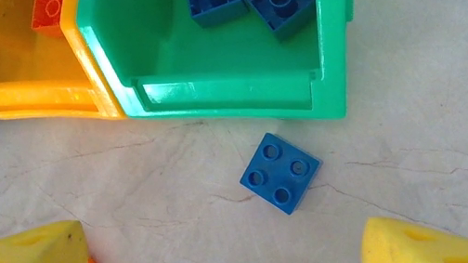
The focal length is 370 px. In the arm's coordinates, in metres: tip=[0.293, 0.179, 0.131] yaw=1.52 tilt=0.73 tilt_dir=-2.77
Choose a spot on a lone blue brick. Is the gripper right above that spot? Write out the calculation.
Lone blue brick: at (279, 172)
Spot straight below the gripper: (290, 206)
Gap right in the image ≈ -0.004 m
Gap up in the image ≈ 0.017 m
Image right, in the arm's axes = (cos(yaw), sin(yaw)) = (cos(1.52), sin(1.52)) = (0.051, 0.999)
Image up, in the arm's axes = (-sin(yaw), cos(yaw)) = (-0.999, 0.051)
Move = gap right * image right + gap up * image up = -0.004 * (0.051, 0.999) + 0.017 * (-0.999, 0.051) = (-0.017, -0.003) m
New position = tip + move = (0.293, 0.179) + (-0.017, -0.003) = (0.276, 0.176) m
Length of the move = sqrt((-0.017)^2 + (-0.003)^2) = 0.017 m
Lined up (within 0.02 m)? 0.017 < 0.02, so yes
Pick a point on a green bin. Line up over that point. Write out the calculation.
Green bin: at (230, 95)
Spot straight below the gripper: (290, 206)
Gap right in the image ≈ -0.023 m
Gap up in the image ≈ 0.055 m
Image right, in the arm's axes = (cos(yaw), sin(yaw)) = (cos(1.52), sin(1.52)) = (0.051, 0.999)
Image up, in the arm's axes = (-sin(yaw), cos(yaw)) = (-0.999, 0.051)
Move = gap right * image right + gap up * image up = -0.023 * (0.051, 0.999) + 0.055 * (-0.999, 0.051) = (-0.056, -0.020) m
New position = tip + move = (0.293, 0.179) + (-0.056, -0.020) = (0.237, 0.159) m
Length of the move = sqrt((-0.056)^2 + (-0.020)^2) = 0.059 m
Lined up to begin with (within 0.02 m)? 0.059 >= 0.02, so no
